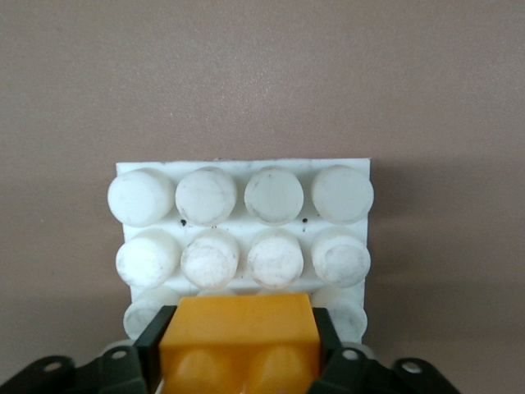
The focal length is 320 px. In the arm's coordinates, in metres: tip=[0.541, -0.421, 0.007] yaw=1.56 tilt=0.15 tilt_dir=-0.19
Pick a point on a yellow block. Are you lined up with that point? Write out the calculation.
Yellow block: pixel (239, 344)
Where the gripper would land: (247, 301)
Error right in the picture ≈ 0.003 m
Error up in the picture ≈ 0.022 m (measured in the arm's xy plane; from this camera angle, the point appears below the landing spot)
Picture right, in the arm's axes = (cos(yaw), sin(yaw)) = (cos(1.56), sin(1.56)) = (0.011, 1.000)
Picture up, in the arm's axes = (-sin(yaw), cos(yaw)) = (-1.000, 0.011)
Move = error right × picture right + error up × picture up = 0.003 × (0.011, 1.000) + 0.022 × (-1.000, 0.011) = (-0.022, 0.003) m
Goal = tip + move = (0.541, -0.421) + (-0.022, 0.003) = (0.519, -0.418) m
Length of the move = √((-0.022)² + 0.003²) = 0.022 m
Lined up (within 0.02 m)? 0.022 ≥ 0.02, so no
